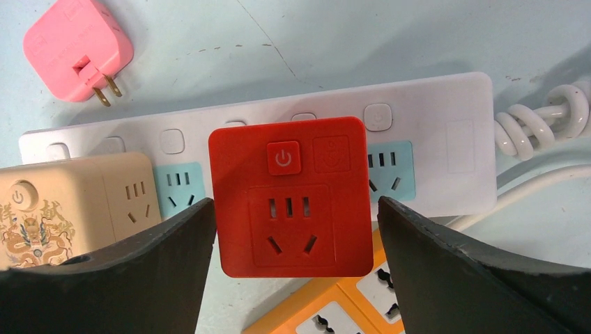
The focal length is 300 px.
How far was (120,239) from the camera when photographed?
0.500 feet

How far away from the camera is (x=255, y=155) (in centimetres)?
11.7

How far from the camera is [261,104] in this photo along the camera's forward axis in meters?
0.176

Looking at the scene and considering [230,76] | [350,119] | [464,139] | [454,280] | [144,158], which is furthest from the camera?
[230,76]

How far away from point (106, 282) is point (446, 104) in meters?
0.166

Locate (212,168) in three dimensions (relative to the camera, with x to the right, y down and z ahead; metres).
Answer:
(-0.034, 0.000, 0.119)

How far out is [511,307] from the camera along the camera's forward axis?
57mm

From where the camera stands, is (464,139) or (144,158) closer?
(464,139)

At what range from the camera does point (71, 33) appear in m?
0.202

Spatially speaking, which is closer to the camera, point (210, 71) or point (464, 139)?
point (464, 139)

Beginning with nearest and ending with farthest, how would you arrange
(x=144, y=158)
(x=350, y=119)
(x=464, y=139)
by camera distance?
(x=350, y=119) → (x=464, y=139) → (x=144, y=158)

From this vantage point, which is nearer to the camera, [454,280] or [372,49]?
[454,280]

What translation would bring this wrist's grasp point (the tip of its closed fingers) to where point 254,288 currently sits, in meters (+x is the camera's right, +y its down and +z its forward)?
(-0.032, 0.073, 0.075)

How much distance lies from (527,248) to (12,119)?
39.0cm

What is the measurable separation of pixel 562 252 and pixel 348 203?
173 millimetres

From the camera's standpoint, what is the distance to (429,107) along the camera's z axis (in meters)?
0.162

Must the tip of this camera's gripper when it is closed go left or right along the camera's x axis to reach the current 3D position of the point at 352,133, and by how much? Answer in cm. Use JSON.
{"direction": "right", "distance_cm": 2.1}

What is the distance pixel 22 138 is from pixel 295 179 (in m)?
0.206

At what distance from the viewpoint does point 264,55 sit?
202 millimetres

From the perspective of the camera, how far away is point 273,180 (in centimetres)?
11.8

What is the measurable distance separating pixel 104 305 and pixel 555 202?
23.8cm

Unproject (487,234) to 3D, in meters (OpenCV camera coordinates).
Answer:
(0.125, 0.043, 0.195)

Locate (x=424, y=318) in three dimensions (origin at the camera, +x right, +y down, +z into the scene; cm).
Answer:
(4.0, 4.8, 9.4)

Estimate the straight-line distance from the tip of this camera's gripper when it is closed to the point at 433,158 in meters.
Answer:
0.080

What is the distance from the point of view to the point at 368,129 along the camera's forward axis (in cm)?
16.7

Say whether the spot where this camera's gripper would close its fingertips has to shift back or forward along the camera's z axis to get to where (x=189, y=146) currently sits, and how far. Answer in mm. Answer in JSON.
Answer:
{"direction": "forward", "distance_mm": 36}

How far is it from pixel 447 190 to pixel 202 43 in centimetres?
18.4
